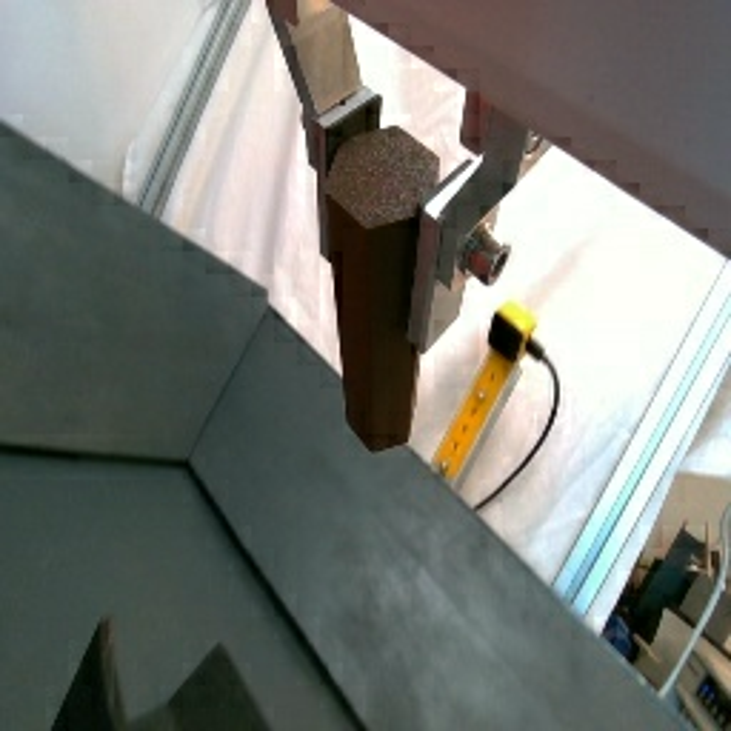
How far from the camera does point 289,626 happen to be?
42.1 cm

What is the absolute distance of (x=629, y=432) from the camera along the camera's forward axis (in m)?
0.52

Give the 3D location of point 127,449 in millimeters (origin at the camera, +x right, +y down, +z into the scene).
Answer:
(-227, 60, 440)

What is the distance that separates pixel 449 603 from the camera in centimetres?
42.9

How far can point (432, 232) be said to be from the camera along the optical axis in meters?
0.11

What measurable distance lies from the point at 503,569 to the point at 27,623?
39.6 centimetres

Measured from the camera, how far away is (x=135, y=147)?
0.94 m

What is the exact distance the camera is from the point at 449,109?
744 millimetres

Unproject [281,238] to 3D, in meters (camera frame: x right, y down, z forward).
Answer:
(-0.136, -0.177, 0.808)

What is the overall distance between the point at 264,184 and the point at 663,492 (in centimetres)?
73.1

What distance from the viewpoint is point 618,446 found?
52.1 centimetres

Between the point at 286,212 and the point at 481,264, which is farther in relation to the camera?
the point at 286,212

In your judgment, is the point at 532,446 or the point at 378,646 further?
the point at 532,446

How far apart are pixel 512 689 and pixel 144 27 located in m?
1.03

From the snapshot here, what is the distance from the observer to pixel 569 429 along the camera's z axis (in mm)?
549

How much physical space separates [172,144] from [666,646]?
8.532ft

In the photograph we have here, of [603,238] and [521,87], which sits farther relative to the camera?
[603,238]

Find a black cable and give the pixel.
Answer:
(558, 398)
